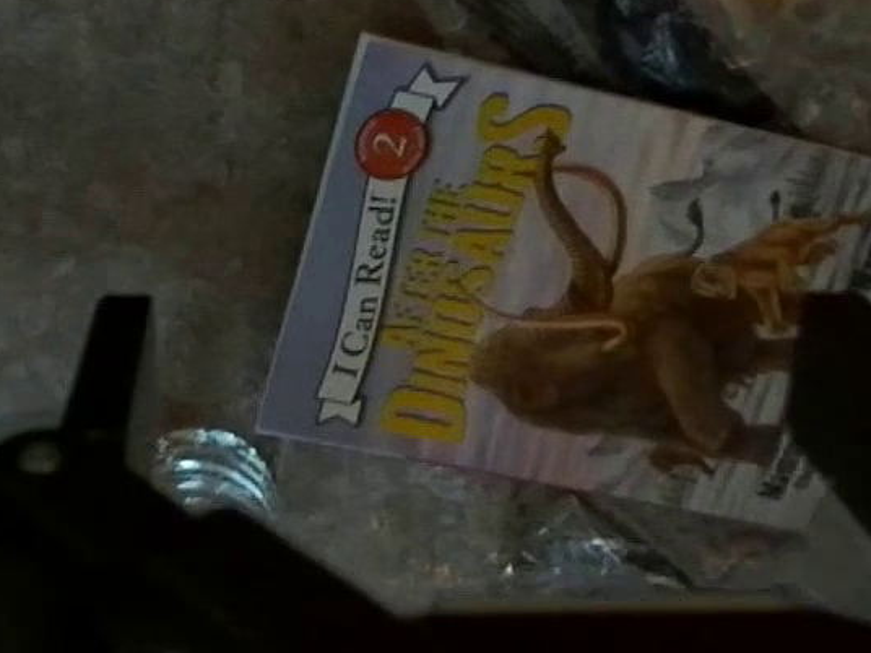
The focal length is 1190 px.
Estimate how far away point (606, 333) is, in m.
0.446
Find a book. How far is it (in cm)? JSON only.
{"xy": [571, 250], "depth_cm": 43.6}
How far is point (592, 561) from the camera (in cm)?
47.7
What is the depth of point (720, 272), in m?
0.438
